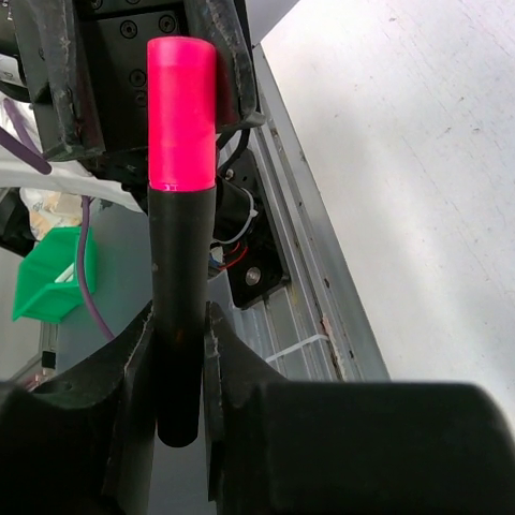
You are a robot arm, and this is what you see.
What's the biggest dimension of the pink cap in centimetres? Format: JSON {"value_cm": 3.2}
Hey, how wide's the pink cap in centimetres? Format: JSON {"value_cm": 1.5}
